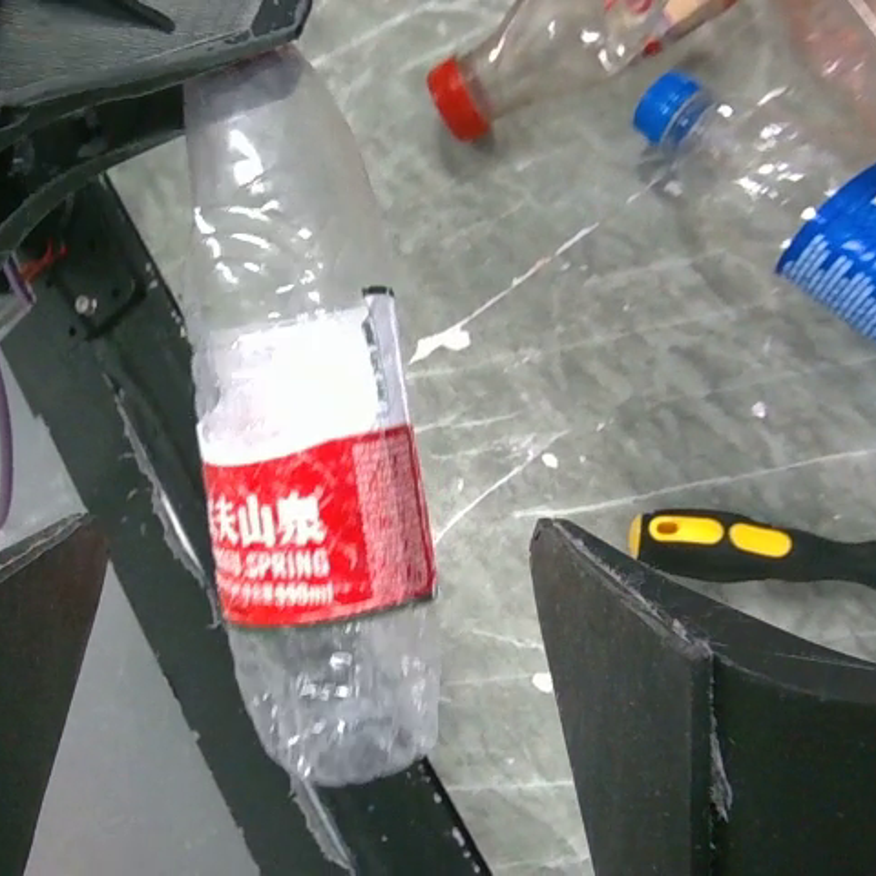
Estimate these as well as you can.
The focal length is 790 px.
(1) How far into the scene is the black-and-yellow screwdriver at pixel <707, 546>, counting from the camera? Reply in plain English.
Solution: That's 33 centimeters.
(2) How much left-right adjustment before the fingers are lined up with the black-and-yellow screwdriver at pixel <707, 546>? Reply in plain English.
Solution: Looks like 16 centimeters right.
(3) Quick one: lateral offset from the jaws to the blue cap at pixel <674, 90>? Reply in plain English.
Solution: My estimate is 15 centimeters right.
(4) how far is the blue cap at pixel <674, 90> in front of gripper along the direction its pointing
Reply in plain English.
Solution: 26 centimeters from the fingertips.
